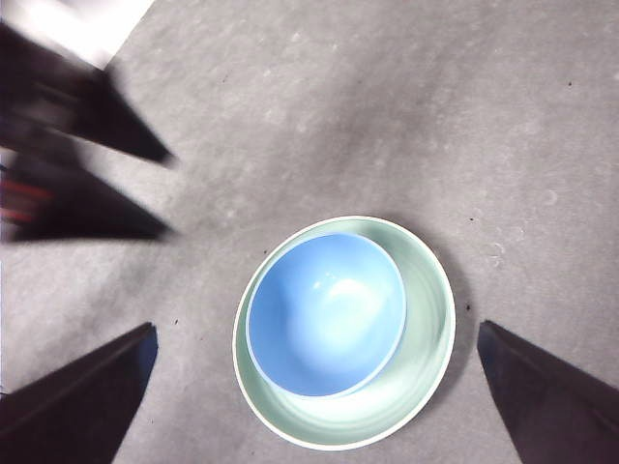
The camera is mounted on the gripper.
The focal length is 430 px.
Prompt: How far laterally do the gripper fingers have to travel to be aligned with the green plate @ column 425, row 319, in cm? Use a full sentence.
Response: The left/right displacement of the green plate @ column 425, row 319 relative to the tool tip is 8.9 cm right.

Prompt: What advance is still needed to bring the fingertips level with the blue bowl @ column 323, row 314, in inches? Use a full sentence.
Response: Depth-wise, along the approach, the blue bowl @ column 323, row 314 lies in front of the fingers by 9.4 in.

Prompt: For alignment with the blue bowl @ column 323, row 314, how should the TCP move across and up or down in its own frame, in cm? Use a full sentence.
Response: The alignment correction needed for the blue bowl @ column 323, row 314 in the gripper's frame is 0.5 cm right and 14.4 cm down.

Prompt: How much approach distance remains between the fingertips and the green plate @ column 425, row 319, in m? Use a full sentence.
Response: The approach depth from the fingertips to the green plate @ column 425, row 319 is about 0.207 m.

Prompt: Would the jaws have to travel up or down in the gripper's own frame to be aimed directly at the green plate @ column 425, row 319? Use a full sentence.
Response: In gripper coordinates, the vertical direction toward the green plate @ column 425, row 319 is down.

